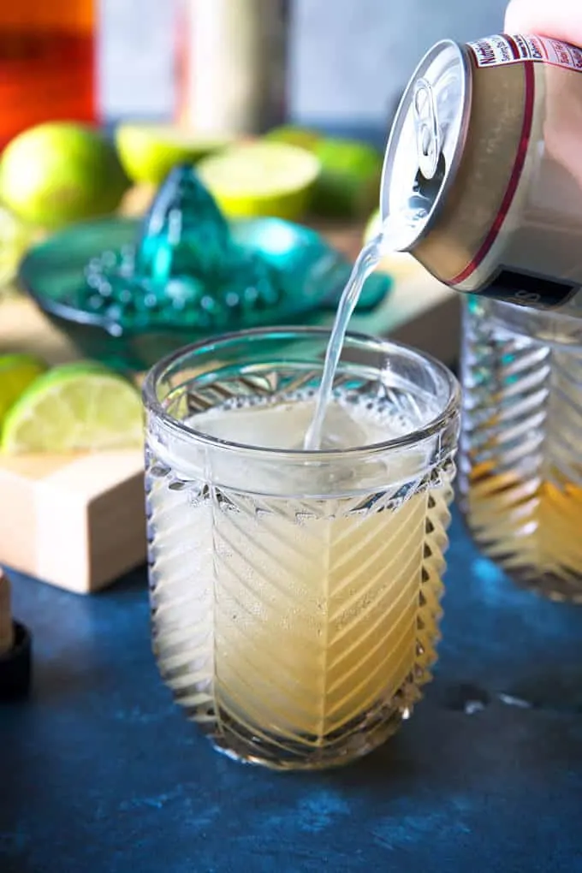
Looking through the camera, point 410,145 is about 52.3 cm away.
Looking through the camera, the glass tumbler seen at 298,544 is about 52.3 cm away.
Looking through the camera, the whole green lime seen at 347,179 is about 88.9 cm away.
Looking through the camera, the lime seen at 261,179 is about 86.7 cm away.
